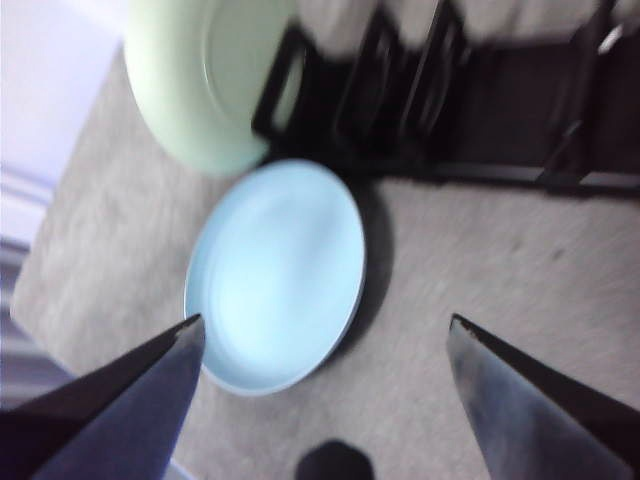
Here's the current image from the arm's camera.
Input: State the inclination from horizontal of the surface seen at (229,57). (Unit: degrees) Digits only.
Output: 74
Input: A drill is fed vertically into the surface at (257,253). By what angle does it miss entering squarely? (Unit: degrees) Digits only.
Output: 3
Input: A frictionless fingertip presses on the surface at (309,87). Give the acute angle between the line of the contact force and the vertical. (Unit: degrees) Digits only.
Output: 72
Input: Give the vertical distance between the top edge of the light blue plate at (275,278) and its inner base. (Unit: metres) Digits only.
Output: 0.024
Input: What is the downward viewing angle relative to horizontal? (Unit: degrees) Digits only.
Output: 49
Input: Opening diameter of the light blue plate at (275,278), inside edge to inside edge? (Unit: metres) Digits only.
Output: 0.193
